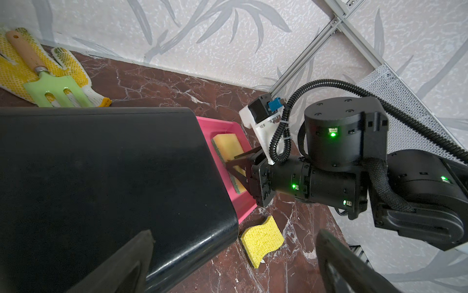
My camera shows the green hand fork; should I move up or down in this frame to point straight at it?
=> up
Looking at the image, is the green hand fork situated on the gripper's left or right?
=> left
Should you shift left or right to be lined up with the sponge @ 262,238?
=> right
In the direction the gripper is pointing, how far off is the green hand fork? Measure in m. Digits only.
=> 0.260
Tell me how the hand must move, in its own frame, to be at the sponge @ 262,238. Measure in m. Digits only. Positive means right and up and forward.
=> 0.070, -0.272, 0.192
